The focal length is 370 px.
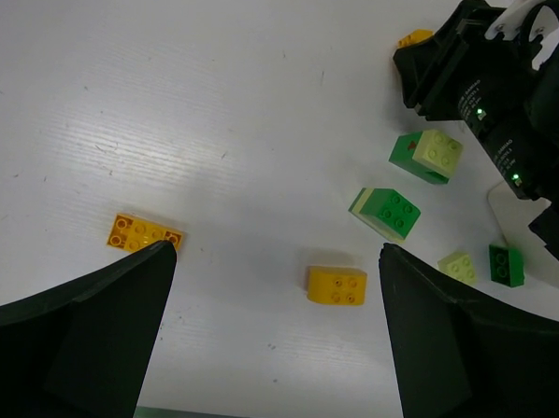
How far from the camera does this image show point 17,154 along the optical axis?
0.335 metres

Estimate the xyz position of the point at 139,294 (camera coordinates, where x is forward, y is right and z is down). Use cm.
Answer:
(11.7, -4.4, 2.7)

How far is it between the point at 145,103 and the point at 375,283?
1.023 feet

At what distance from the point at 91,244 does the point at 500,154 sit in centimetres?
36.1

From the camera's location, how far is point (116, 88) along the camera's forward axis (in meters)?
0.348

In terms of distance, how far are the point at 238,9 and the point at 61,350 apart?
36.9cm

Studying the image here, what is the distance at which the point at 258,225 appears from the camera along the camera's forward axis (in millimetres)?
387

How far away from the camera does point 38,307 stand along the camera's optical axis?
8.1cm

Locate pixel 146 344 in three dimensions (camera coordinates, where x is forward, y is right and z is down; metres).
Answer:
(0.123, -0.045, 0.045)

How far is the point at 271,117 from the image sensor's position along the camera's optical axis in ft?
1.252

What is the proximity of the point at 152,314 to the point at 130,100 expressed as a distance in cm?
28.2

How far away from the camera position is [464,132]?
1.418ft

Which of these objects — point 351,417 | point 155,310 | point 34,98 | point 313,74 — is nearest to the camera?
point 155,310

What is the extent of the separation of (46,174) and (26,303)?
30.5 centimetres

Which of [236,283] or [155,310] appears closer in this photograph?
[155,310]

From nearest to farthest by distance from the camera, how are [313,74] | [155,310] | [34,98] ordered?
[155,310]
[34,98]
[313,74]

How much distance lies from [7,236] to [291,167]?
27.6 cm

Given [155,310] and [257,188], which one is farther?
[257,188]

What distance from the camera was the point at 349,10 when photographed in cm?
39.1

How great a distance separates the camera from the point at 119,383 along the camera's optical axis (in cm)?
10.4

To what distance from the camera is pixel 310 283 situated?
385 mm

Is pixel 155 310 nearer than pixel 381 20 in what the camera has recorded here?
Yes

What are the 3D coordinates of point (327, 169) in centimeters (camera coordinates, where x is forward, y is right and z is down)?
(39.9, 5.2, -4.3)
